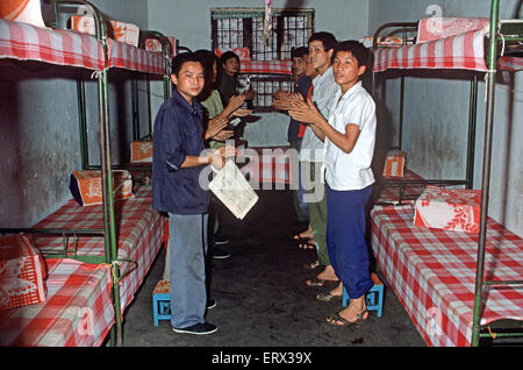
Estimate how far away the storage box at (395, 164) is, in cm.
540.6
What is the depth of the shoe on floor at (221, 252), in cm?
460.2
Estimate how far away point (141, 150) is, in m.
5.918
